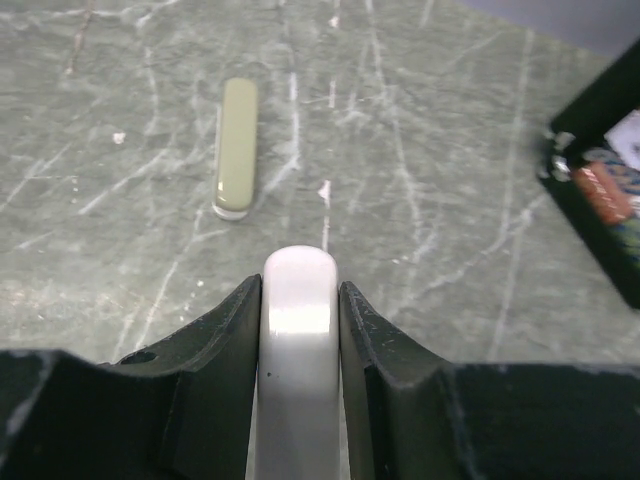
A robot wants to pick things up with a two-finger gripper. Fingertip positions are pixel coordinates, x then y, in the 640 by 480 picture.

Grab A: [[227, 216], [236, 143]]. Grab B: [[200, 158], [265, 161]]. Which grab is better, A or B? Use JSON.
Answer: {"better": "B", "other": "finger_hits_object"}

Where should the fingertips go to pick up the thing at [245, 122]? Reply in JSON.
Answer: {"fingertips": [[202, 153], [265, 162]]}

